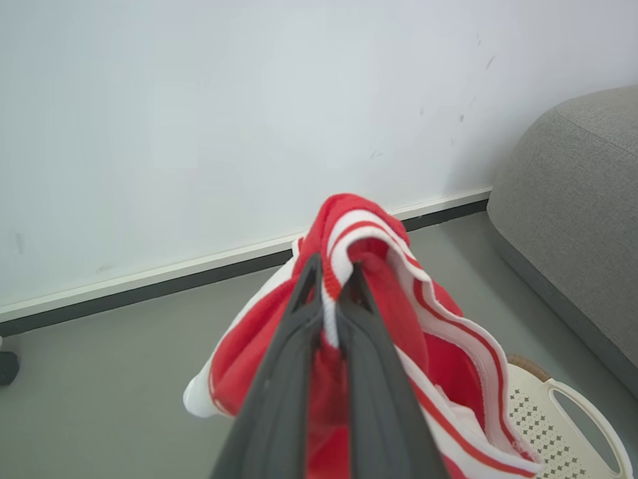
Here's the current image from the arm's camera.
(1) Looking at this photo, is the spot at pixel (x=583, y=92) farther from the camera than the spot at pixel (x=116, y=239)? (Y/N)
Solution: Y.
(2) how far away is the spot at pixel (x=523, y=414) from the camera in this shot
I need it in inches.
Solution: About 14.5 inches.
(3) How far away from the viewer does the spot at pixel (x=1, y=51) sit, in inches?
Solution: About 13.6 inches.
(4) More than 20 inches between the camera and the spot at pixel (x=443, y=175)? (Y/N)
Solution: Y.
(5) Compute the depth of the spot at pixel (x=593, y=214) in camera coordinates. I need it in inches.
Solution: About 16.4 inches.
(6) what's the real distance the spot at pixel (x=523, y=414) to the spot at pixel (x=593, y=214)
I need it in inches.
Solution: About 11.0 inches.
